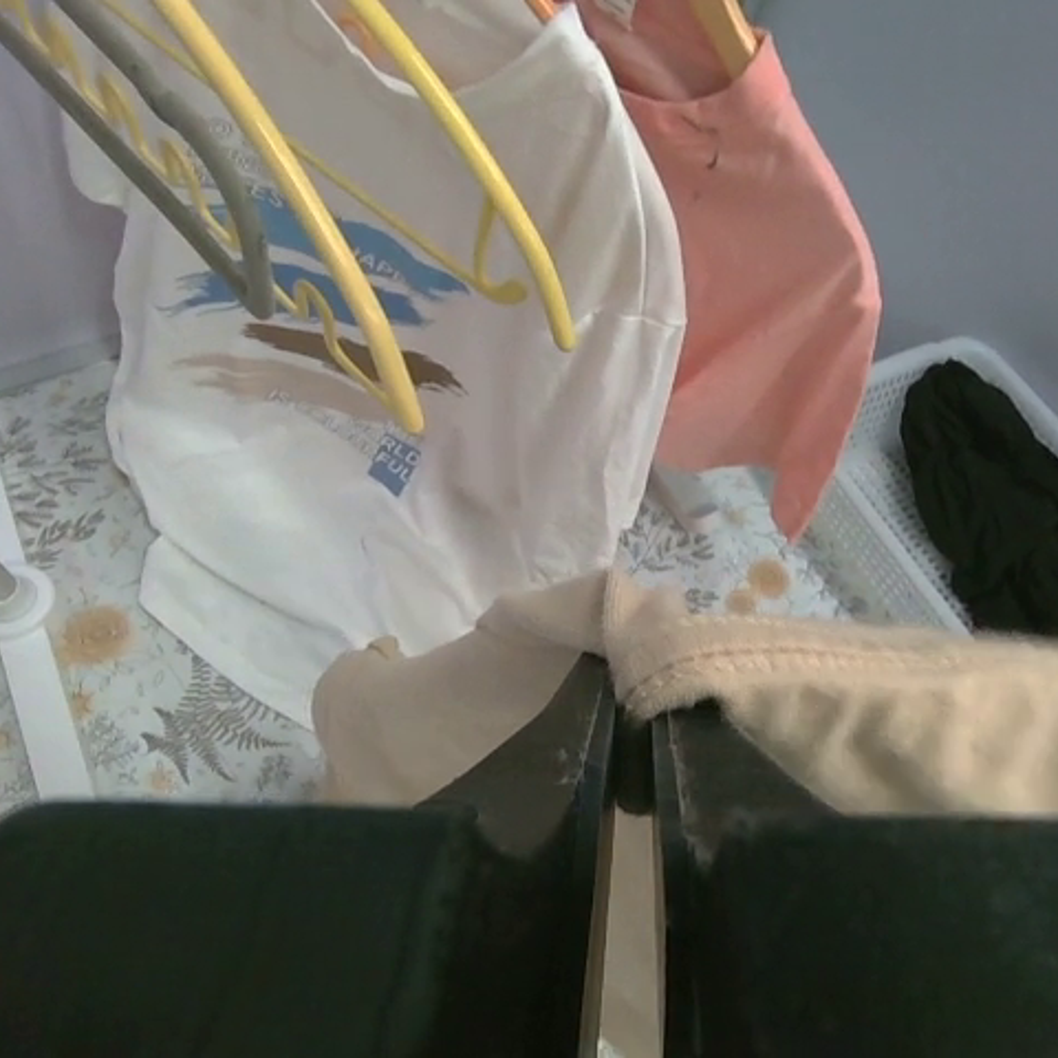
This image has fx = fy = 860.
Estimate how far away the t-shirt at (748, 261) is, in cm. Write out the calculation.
Actual size ~ 30.7 cm
Opposite edges: (710, 45), (796, 533)
Size in the image = sqrt((796 - 710)**2 + (533 - 45)**2) = 496 px
Depth = focal length * actual size / size in the image = 860 * 30.7 / 496 = 53.2 cm
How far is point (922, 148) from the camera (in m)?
0.818
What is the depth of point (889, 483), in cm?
86.3
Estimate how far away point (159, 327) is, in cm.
61.2
